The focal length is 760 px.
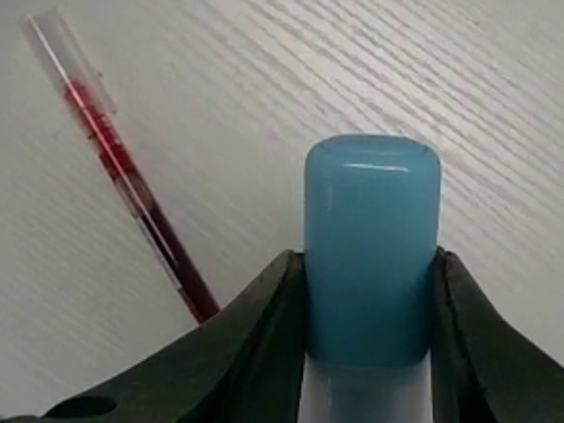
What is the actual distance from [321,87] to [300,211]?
0.047 metres

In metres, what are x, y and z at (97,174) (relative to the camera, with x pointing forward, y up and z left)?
(0.295, 0.014, 0.067)

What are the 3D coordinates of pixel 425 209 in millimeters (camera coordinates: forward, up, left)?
(130, 0, -25)

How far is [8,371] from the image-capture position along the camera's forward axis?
0.300m

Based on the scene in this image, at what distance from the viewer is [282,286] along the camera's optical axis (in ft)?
0.406

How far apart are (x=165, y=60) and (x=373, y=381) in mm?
185

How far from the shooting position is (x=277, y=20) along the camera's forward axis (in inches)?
11.31

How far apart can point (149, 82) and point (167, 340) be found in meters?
0.097

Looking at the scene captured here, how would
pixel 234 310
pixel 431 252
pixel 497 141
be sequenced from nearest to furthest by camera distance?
1. pixel 234 310
2. pixel 431 252
3. pixel 497 141

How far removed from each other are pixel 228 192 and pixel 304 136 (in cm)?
3.5

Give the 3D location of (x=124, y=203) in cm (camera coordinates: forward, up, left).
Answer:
(29.4, 0.3, 5.7)

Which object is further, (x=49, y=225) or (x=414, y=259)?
(x=49, y=225)

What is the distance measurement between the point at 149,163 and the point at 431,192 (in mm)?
179

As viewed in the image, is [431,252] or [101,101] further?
[101,101]

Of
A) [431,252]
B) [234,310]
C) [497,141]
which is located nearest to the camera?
[234,310]

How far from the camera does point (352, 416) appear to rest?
5.62 inches

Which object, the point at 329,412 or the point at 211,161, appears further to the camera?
the point at 211,161

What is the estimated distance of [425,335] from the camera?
0.139 metres

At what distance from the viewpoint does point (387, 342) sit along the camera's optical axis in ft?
0.449

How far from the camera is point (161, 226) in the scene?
0.291 m

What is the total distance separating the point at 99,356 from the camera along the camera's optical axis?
29.6cm

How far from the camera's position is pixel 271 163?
0.289 m

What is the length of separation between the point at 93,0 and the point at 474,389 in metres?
0.251
